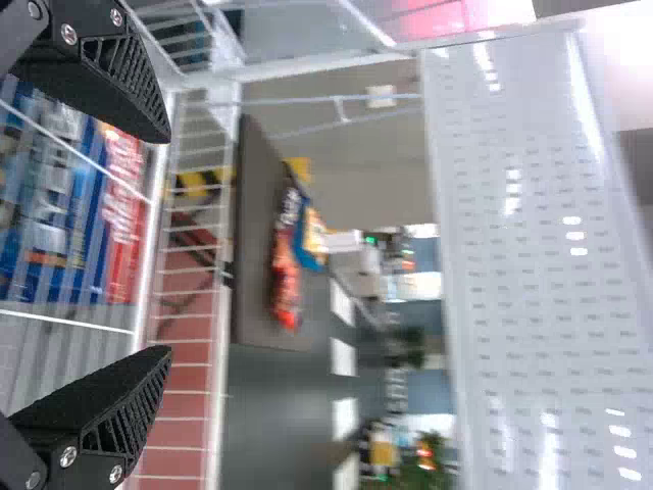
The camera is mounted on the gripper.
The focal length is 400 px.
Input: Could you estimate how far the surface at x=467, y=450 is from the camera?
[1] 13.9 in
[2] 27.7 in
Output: [1]
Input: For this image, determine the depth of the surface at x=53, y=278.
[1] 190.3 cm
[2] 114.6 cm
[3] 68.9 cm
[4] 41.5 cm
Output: [4]
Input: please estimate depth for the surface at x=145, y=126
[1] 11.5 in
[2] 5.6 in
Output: [2]
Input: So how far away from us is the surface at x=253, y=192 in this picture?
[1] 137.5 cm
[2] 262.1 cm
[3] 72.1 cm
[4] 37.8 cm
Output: [1]
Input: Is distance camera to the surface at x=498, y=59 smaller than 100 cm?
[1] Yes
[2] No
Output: [1]
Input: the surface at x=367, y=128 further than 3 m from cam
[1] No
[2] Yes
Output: [1]
